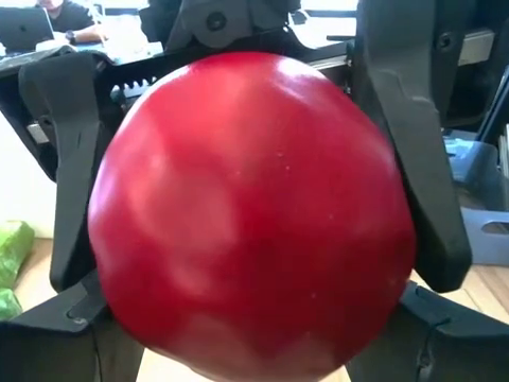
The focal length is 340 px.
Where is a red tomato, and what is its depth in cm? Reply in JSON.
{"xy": [251, 232], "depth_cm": 5.5}
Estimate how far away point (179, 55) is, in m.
0.122
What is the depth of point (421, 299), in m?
0.065
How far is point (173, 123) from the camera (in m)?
0.060
